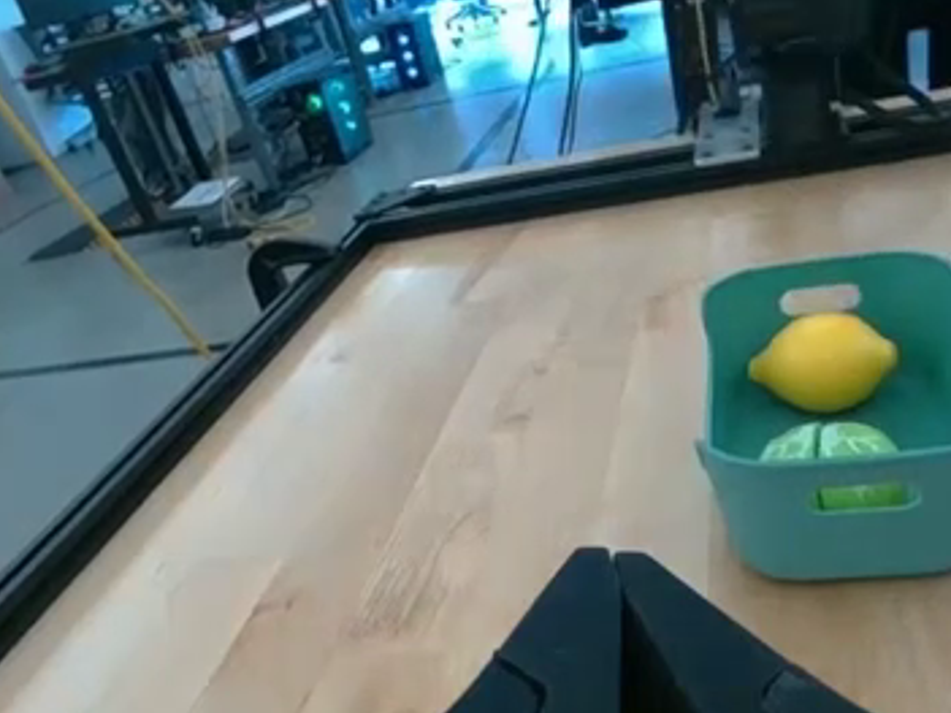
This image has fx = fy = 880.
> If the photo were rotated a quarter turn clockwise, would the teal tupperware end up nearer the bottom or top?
bottom
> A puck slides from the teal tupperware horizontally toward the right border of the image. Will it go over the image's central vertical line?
no
